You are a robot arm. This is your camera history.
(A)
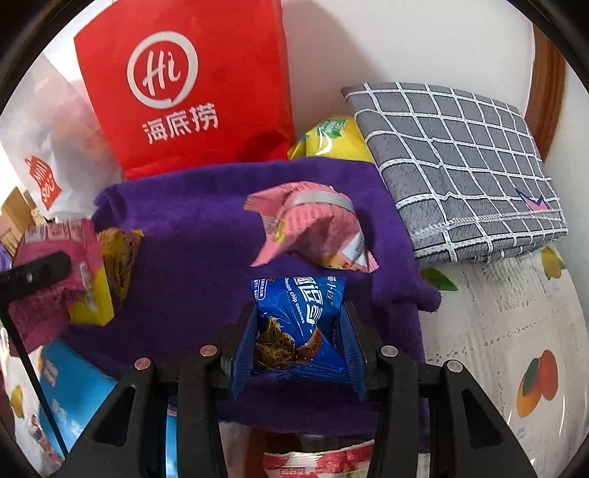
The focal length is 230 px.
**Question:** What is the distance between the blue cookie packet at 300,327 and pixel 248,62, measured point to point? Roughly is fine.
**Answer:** Approximately 21 centimetres

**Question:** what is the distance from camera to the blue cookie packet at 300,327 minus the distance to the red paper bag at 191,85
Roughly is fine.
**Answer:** Approximately -5 centimetres

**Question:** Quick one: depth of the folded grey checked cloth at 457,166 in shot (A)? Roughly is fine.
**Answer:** Approximately 18 centimetres

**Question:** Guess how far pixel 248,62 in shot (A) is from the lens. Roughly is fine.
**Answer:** Approximately 14 centimetres

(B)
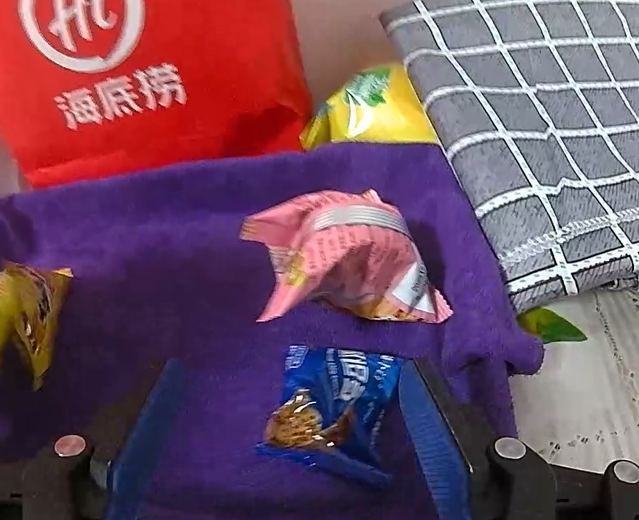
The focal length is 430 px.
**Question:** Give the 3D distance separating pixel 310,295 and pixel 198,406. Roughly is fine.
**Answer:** Approximately 8 centimetres

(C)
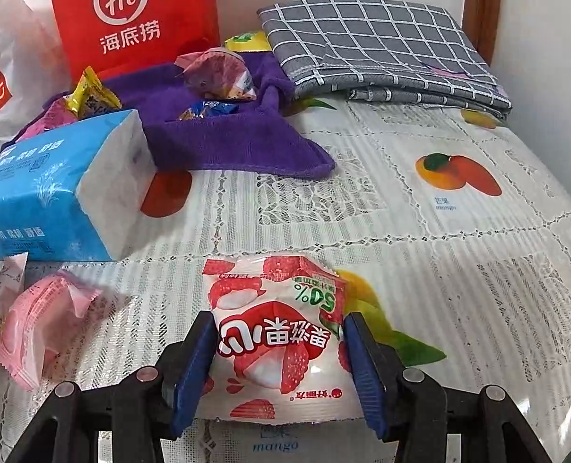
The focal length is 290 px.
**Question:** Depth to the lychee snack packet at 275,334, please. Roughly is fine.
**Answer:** Approximately 10 centimetres

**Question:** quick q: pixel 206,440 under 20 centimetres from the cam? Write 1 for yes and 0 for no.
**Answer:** 1

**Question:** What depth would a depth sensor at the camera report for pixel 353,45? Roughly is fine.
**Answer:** Approximately 32 centimetres

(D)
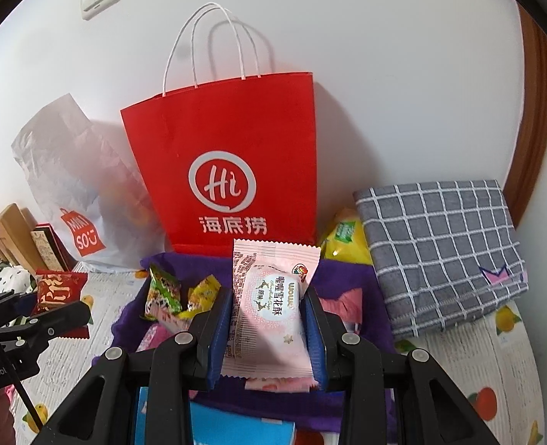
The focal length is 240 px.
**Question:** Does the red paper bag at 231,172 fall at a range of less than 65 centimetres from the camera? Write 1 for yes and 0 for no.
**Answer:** 1

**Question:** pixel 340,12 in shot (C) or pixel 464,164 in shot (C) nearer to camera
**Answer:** Pixel 464,164 in shot (C)

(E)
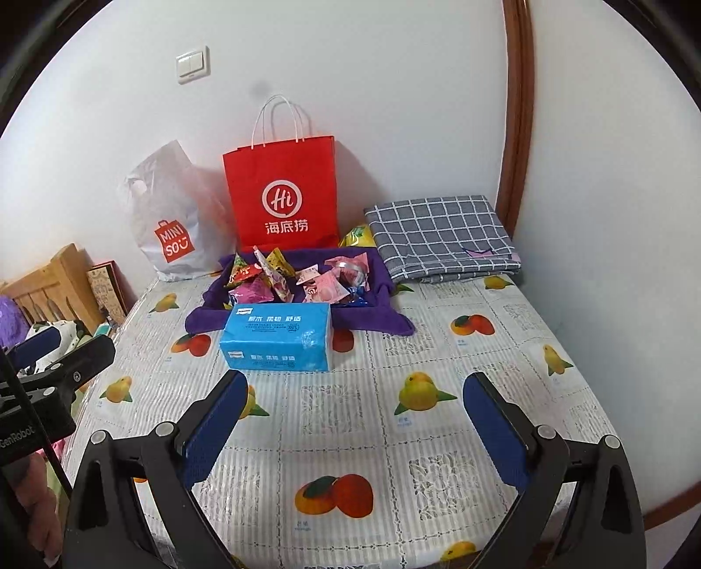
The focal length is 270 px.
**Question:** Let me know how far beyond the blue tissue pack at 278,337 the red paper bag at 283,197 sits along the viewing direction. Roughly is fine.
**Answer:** Approximately 17 centimetres

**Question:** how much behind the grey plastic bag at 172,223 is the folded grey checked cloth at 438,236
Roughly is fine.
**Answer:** Approximately 12 centimetres

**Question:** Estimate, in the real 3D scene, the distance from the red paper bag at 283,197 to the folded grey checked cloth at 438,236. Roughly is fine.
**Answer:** Approximately 36 centimetres

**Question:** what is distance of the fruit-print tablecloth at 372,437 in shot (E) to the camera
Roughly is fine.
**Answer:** Approximately 29 centimetres

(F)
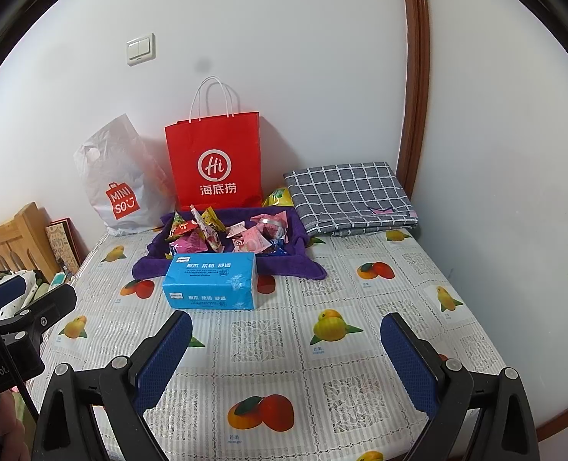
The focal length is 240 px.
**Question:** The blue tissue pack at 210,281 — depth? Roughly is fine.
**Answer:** Approximately 35 centimetres

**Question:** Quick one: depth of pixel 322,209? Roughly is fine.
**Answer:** Approximately 58 centimetres

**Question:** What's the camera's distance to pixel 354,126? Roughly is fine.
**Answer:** Approximately 65 centimetres

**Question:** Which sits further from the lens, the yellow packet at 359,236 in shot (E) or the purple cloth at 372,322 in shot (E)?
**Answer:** The yellow packet

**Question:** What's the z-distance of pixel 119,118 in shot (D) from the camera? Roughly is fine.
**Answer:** Approximately 33 centimetres

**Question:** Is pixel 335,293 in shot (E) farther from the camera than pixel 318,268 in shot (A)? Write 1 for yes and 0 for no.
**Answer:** 1

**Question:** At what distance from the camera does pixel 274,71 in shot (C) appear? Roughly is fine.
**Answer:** Approximately 27 centimetres

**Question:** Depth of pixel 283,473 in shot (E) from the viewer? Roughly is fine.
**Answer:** Approximately 25 centimetres

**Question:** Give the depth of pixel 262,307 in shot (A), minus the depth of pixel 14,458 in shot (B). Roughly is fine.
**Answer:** -6 centimetres

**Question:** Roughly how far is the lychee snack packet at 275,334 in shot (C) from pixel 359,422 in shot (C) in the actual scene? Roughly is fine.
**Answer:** Approximately 5 centimetres

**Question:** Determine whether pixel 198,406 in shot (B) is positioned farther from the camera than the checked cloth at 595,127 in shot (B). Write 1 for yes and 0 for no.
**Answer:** 0

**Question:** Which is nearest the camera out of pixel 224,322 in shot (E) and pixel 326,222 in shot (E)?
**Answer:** Pixel 224,322 in shot (E)

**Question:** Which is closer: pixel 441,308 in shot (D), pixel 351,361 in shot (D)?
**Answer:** Pixel 351,361 in shot (D)

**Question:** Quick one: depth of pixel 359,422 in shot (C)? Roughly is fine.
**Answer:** Approximately 9 centimetres

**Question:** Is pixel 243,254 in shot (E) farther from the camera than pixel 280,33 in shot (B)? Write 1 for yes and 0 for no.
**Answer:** 1

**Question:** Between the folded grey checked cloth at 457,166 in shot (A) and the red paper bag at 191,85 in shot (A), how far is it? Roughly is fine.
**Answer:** Approximately 27 centimetres

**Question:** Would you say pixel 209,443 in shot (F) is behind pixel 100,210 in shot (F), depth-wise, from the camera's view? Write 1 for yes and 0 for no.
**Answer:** 0

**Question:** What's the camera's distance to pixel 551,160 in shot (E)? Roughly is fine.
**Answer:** Approximately 45 centimetres

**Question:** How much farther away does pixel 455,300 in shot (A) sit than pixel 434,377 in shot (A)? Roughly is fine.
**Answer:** Approximately 8 centimetres

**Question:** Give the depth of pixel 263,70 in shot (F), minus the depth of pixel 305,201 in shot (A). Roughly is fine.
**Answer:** 40 centimetres

